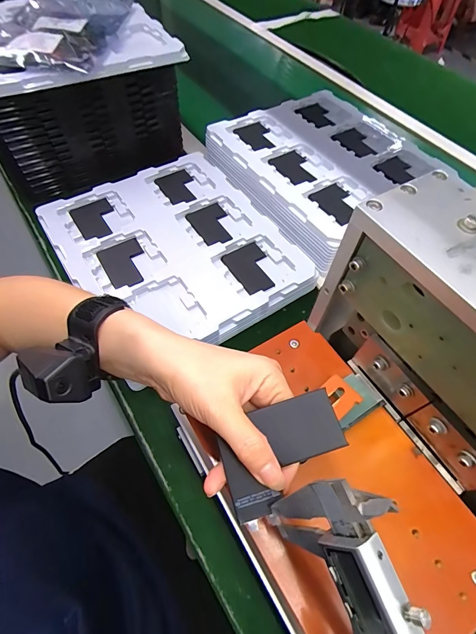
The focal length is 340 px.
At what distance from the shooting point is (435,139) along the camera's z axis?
73.4 cm

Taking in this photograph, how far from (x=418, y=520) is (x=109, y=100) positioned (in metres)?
0.59

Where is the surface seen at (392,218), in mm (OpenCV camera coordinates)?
(92, -58, 200)

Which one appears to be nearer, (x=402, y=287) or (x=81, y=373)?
(x=402, y=287)

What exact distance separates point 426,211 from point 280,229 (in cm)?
28.8

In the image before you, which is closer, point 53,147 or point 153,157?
point 53,147

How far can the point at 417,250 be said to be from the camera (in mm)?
187

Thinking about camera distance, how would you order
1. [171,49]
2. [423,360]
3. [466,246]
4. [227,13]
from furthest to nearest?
[227,13] → [171,49] → [423,360] → [466,246]

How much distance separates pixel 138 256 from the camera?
45.6cm

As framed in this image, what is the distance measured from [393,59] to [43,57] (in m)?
0.88

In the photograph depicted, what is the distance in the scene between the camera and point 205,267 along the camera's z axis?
1.448 ft

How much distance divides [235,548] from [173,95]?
603mm

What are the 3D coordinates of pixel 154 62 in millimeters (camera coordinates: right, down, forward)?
(-114, -349, 463)

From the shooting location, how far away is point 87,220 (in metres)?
0.51

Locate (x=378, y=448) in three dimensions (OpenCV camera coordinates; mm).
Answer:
(107, 100, 255)

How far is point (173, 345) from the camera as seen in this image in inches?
8.90

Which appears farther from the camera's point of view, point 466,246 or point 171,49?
point 171,49

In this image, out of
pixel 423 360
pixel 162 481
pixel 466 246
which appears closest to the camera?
pixel 466 246

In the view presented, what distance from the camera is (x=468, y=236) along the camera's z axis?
19.4 centimetres

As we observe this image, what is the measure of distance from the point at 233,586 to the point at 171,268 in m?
0.34

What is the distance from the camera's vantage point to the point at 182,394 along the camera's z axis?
211 mm

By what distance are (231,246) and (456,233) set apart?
30.7 centimetres

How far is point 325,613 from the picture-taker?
22.0cm
